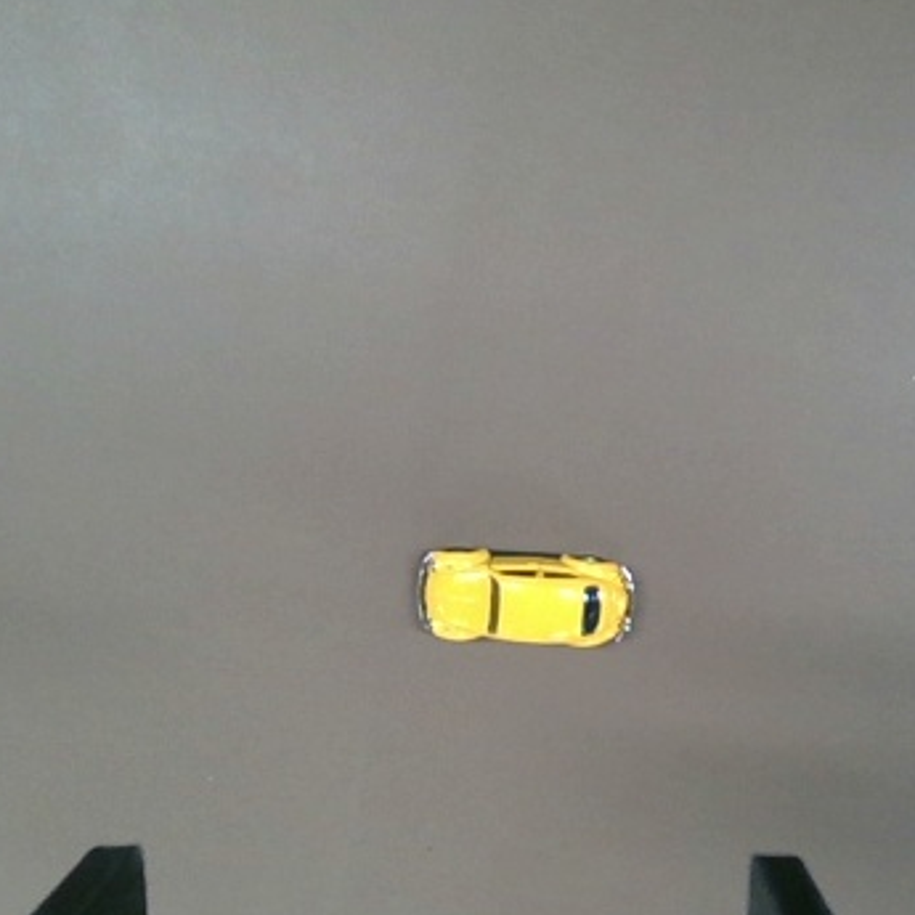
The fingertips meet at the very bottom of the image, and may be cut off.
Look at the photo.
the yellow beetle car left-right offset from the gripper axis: right: 16 millimeters
